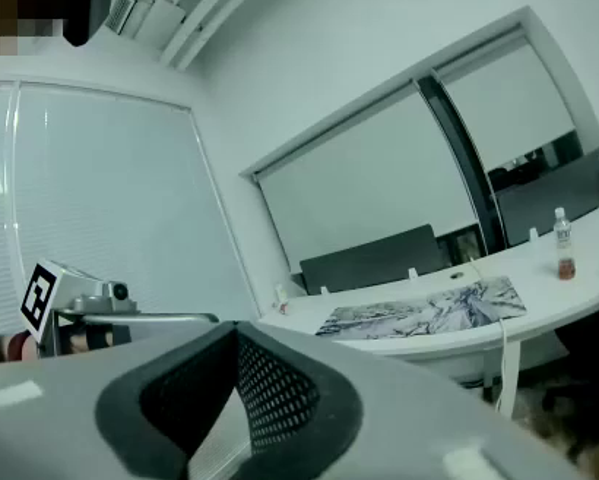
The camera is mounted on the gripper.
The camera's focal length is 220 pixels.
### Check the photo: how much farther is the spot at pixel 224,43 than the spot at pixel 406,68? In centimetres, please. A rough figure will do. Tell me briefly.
38cm more distance.

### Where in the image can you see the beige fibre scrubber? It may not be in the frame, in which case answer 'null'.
null

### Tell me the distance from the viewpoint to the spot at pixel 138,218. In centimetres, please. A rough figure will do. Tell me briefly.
87cm from the camera.

